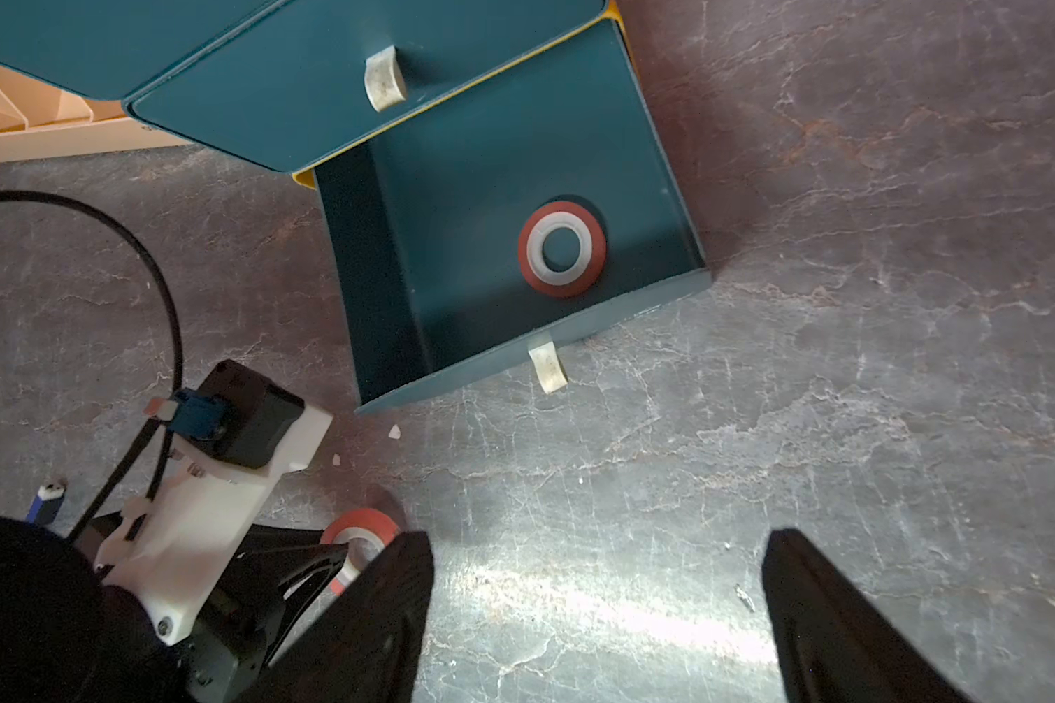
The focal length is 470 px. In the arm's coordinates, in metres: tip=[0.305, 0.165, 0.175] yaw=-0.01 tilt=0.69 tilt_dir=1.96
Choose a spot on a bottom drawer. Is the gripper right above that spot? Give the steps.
Bottom drawer: pixel (433, 194)
Where the gripper would land: (687, 446)
Offset right in the picture: about -0.159 m
Offset up in the picture: about 0.143 m
Picture right, in the arm's axes = (cos(yaw), sin(yaw)) = (cos(-0.01), sin(-0.01)) = (1.000, -0.010)
Picture up, in the arm's axes = (-sin(yaw), cos(yaw)) = (0.010, 1.000)
Move = offset right * picture right + offset up * picture up = -0.159 * (1.000, -0.010) + 0.143 * (0.010, 1.000) = (-0.158, 0.145) m
Target = tip + move = (0.305, 0.165) + (-0.158, 0.145) = (0.147, 0.310) m
Length of the move = sqrt((-0.158)^2 + 0.145^2) = 0.214 m
Lined up (within 0.02 m)? 0.214 >= 0.02, so no
